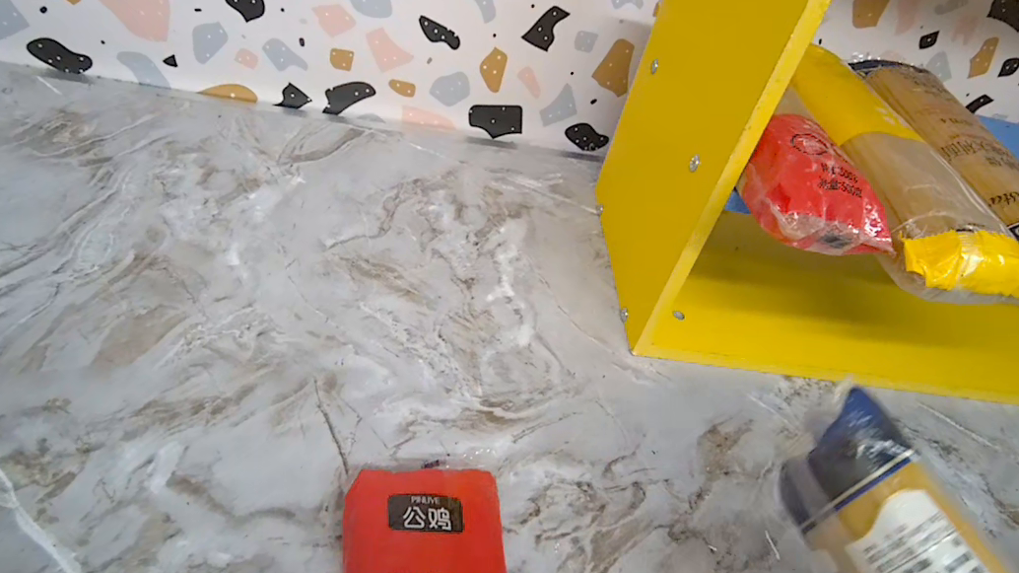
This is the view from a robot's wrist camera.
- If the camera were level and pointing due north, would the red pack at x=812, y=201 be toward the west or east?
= east
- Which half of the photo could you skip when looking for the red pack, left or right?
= left
